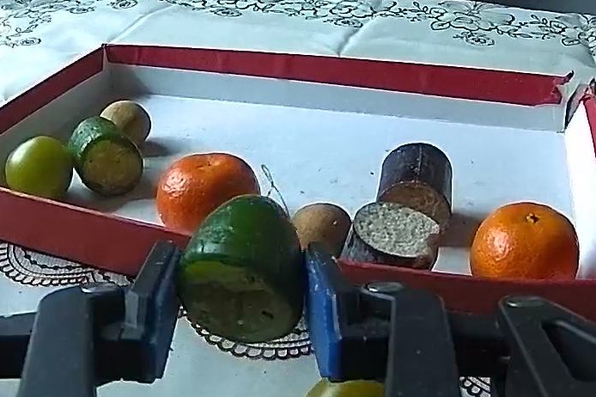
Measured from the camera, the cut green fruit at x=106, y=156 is 312mm away.
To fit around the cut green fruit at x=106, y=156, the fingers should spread 42mm.
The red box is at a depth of 395mm.
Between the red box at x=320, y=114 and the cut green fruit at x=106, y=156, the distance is 143mm.
